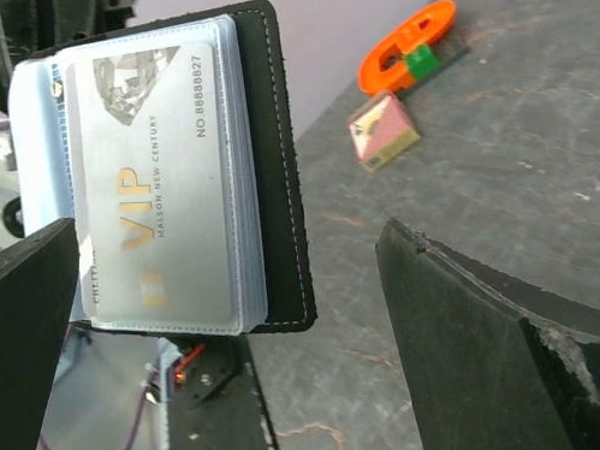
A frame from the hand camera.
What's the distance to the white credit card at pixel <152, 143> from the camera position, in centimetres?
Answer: I'd estimate 16.0 centimetres.
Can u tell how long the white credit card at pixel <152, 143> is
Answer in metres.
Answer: Approximately 0.086 metres.
